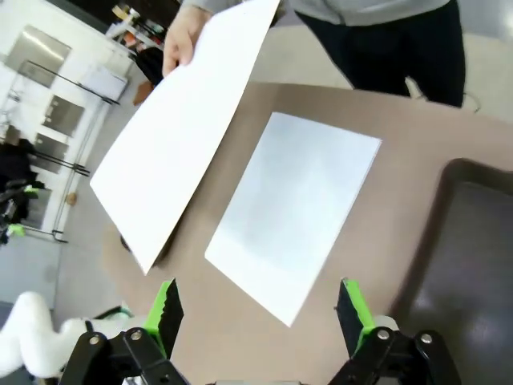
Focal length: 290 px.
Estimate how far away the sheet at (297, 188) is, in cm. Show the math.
Physical size: about 29.6 cm
Endpoints: (247, 293), (328, 126)
Size in pixels = sqrt((328 - 247)^2 + (293 - 126)^2) = 186 px
Distance = focal length * physical size / size in pixels = 290 * 29.6 / 186 = 46.2 cm
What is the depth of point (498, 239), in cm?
25.2
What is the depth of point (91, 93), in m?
3.414
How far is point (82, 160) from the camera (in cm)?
367.2
